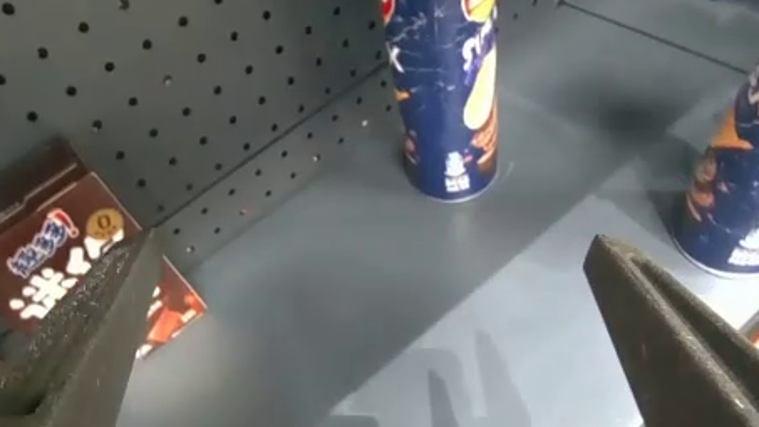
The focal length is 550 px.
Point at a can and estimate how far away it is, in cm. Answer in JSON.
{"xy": [439, 5], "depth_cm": 27.3}
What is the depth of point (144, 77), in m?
0.31
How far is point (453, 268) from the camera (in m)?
0.37
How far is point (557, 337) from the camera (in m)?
0.33
